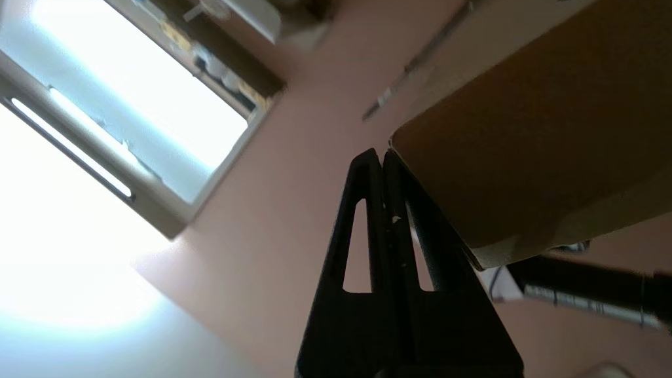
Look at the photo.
Question: depth from camera for pixel (x=147, y=263)
Answer: Roughly 1.95m.

Question: What's the depth of pixel (x=84, y=130) in this frame?
Answer: Roughly 1.74m.

Question: Pixel (x=147, y=263) to pixel (x=258, y=183), how far?
Answer: Roughly 0.73m.

Question: pixel (x=43, y=118) or pixel (x=225, y=59) nearer to camera
Answer: Pixel (x=225, y=59).

Question: Estimate depth: pixel (x=258, y=183).
Answer: Roughly 1.65m.

